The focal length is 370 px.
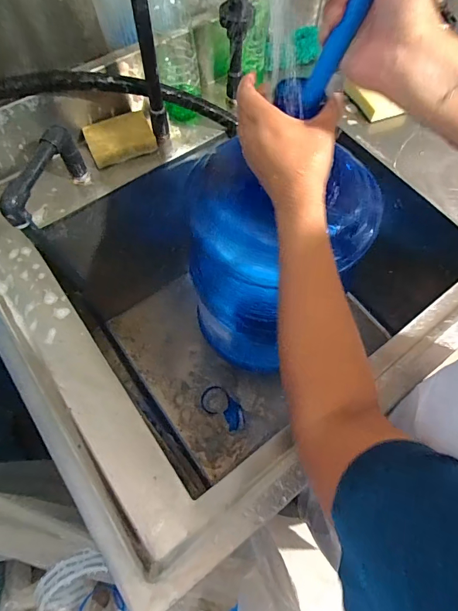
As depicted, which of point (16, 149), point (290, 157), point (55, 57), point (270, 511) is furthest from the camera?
point (55, 57)

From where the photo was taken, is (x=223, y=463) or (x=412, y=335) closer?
(x=412, y=335)

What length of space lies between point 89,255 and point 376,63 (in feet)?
1.694

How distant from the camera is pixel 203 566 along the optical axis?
36.2 cm

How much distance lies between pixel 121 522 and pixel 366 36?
1.661 ft

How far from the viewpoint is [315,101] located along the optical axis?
36.7 cm

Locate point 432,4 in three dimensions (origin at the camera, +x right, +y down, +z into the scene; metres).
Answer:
(0.148, -0.219, 0.263)

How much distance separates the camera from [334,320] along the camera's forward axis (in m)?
0.345

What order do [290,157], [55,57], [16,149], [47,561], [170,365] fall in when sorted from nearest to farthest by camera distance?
[290,157], [47,561], [16,149], [55,57], [170,365]

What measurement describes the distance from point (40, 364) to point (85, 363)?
55 mm

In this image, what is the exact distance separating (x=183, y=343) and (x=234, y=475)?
0.467 metres

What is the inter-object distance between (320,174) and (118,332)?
63.7 cm

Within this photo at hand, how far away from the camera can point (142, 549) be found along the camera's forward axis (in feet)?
1.227

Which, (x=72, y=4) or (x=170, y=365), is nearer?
(x=72, y=4)

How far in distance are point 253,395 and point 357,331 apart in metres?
0.492

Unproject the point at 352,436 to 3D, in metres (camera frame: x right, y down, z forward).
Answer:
(0.090, 0.095, 0.269)

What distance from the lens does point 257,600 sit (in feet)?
1.549

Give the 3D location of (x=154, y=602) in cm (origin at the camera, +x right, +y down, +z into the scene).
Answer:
(-7.0, 28.0, 35.2)

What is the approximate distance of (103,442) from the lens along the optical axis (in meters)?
0.413

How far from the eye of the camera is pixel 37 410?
434mm

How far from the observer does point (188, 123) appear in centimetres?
63.8

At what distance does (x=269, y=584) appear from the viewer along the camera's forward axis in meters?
0.497
